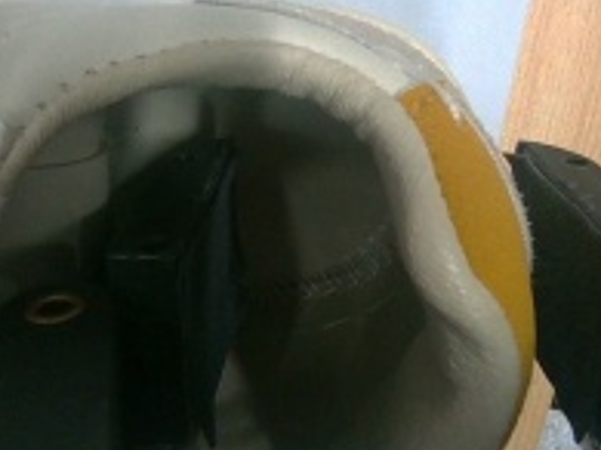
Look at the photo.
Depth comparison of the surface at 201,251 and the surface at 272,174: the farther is the surface at 272,174.
